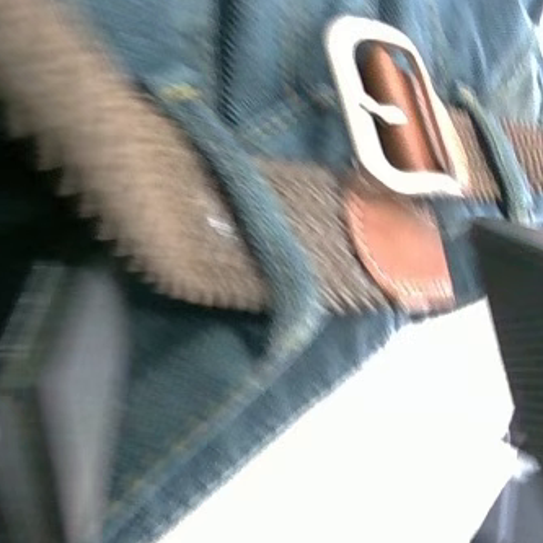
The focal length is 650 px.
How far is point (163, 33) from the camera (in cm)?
10.1
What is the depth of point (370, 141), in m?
0.127
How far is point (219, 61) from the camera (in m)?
0.114
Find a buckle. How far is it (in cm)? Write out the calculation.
Pixel: (413, 111)
Edge pixels: (354, 16), (426, 195)
Span in the image = √((426 - 354)² + (195 - 16)²) = 193 px
Physical span ≈ 4.1 cm
Distance = focal length × physical span / span in the image = 650 × 4.1 / 193 = 13.8 cm
